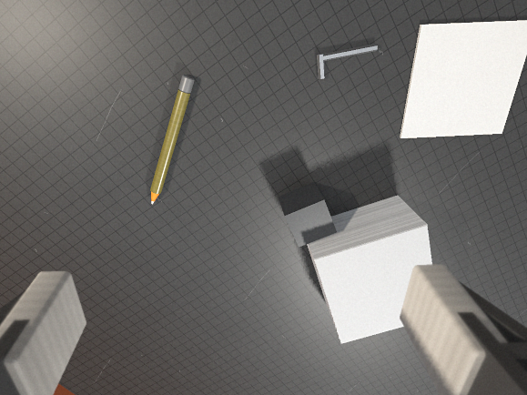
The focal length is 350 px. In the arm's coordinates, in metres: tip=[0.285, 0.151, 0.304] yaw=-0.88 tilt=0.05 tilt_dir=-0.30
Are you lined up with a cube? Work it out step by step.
Cube: at (307, 214)
Where the gripper would land: (225, 91)
Error right in the image ≈ 0.078 m
Error up in the image ≈ -0.116 m
Image right, in the arm's axes = (cos(yaw), sin(yaw)) = (cos(-0.88), sin(-0.88)) = (0.637, -0.771)
Image up, in the arm's axes = (-sin(yaw), cos(yaw)) = (0.771, 0.637)
Move = error right * image right + error up * image up = 0.078 * (0.637, -0.771) + (-0.116) * (0.771, 0.637) = (-0.040, -0.134) m
Target = tip + move = (0.285, 0.151) + (-0.040, -0.134) = (0.245, 0.017) m
Distance to move = sqrt((-0.040)^2 + (-0.134)^2) = 0.140 m
Lined up (within 0.02 m)? 0.140 >= 0.02, so no
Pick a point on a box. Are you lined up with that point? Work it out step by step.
Box: at (369, 266)
Where the gripper would land: (225, 91)
Error right in the image ≈ 0.141 m
Error up in the image ≈ -0.167 m
Image right, in the arm's axes = (cos(yaw), sin(yaw)) = (cos(-0.88), sin(-0.88)) = (0.637, -0.771)
Image up, in the arm's axes = (-sin(yaw), cos(yaw)) = (0.771, 0.637)
Move = error right * image right + error up * image up = 0.141 * (0.637, -0.771) + (-0.167) * (0.771, 0.637) = (-0.039, -0.215) m
Target = tip + move = (0.285, 0.151) + (-0.039, -0.215) = (0.246, -0.064) m
Distance to move = sqrt((-0.039)^2 + (-0.215)^2) = 0.219 m
Lined up (within 0.02 m)? 0.219 >= 0.02, so no
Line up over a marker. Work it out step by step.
Marker: at (171, 135)
Where the gripper would land: (225, 91)
Error right in the image ≈ -0.053 m
Error up in the image ≈ -0.038 m
Image right, in the arm's axes = (cos(yaw), sin(yaw)) = (cos(-0.88), sin(-0.88)) = (0.637, -0.771)
Image up, in the arm's axes = (-sin(yaw), cos(yaw)) = (0.771, 0.637)
Move = error right * image right + error up * image up = -0.053 * (0.637, -0.771) + (-0.038) * (0.771, 0.637) = (-0.063, 0.017) m
Target = tip + move = (0.285, 0.151) + (-0.063, 0.017) = (0.222, 0.168) m
Distance to move = sqrt((-0.063)^2 + 0.017^2) = 0.065 m
Lined up before moving (within 0.02 m)? 0.065 >= 0.02, so no
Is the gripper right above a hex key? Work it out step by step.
Hex key: at (341, 55)
Where the gripper would land: (225, 91)
Error right in the image ≈ 0.108 m
Error up in the image ≈ 0.030 m
Image right, in the arm's axes = (cos(yaw), sin(yaw)) = (cos(-0.88), sin(-0.88)) = (0.637, -0.771)
Image up, in the arm's axes = (-sin(yaw), cos(yaw)) = (0.771, 0.637)
Move = error right * image right + error up * image up = 0.108 * (0.637, -0.771) + 0.030 * (0.771, 0.637) = (0.092, -0.064) m
Target = tip + move = (0.285, 0.151) + (0.092, -0.064) = (0.377, 0.087) m
Distance to move = sqrt(0.092^2 + (-0.064)^2) = 0.112 m
Lined up (within 0.02 m)? 0.112 >= 0.02, so no
